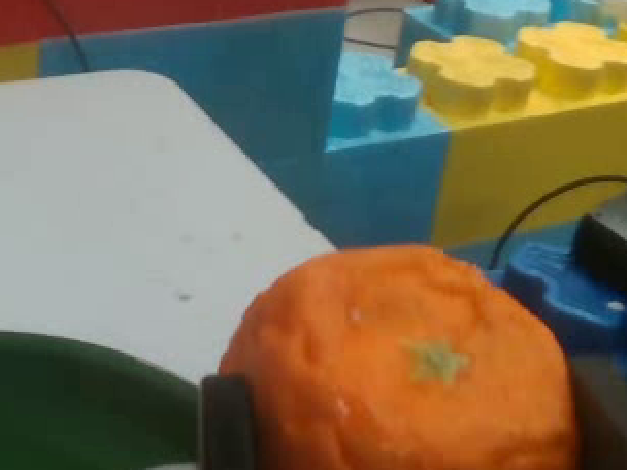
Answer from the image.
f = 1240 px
Estimate how far from the lens the orange fruit at pixel <409, 423> is. Report lengths in inches. 6.5 in.
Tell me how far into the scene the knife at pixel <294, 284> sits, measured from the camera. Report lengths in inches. Not in frame.
So how far is the spot at pixel <201, 17> from the spot at pixel <427, 370> (inches)? 35.7 in.
